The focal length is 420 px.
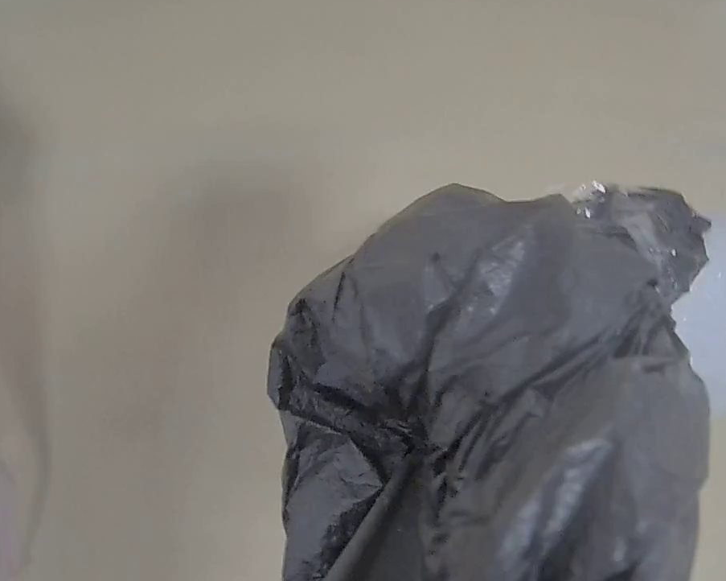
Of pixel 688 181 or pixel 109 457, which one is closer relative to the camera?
pixel 109 457

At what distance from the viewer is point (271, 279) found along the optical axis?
0.172 metres

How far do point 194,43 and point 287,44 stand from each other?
5.9cm

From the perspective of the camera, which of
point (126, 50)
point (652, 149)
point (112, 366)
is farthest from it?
point (126, 50)

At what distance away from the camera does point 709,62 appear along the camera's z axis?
8.46 inches

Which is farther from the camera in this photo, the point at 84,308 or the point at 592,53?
the point at 592,53

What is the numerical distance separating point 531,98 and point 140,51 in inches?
9.35

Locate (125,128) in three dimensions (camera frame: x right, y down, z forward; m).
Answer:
(-0.130, -0.081, 0.203)

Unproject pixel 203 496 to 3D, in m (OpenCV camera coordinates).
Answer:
(-0.060, 0.076, 0.147)

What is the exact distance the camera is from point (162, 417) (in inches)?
6.17

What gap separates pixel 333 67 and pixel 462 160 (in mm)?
91

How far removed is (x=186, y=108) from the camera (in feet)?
0.669

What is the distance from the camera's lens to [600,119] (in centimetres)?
19.5

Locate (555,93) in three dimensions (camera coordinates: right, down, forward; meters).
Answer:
(0.106, -0.110, 0.201)

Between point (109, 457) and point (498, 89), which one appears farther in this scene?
point (498, 89)

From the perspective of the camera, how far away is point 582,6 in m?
0.229

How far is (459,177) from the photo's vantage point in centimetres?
18.4

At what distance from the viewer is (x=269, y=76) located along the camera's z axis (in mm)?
208

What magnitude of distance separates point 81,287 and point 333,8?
0.208 meters

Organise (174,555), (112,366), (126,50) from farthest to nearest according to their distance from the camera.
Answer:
(126,50) → (112,366) → (174,555)

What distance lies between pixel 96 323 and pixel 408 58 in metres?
0.204

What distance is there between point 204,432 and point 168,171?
0.120 m

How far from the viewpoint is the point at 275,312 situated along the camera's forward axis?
0.168 meters
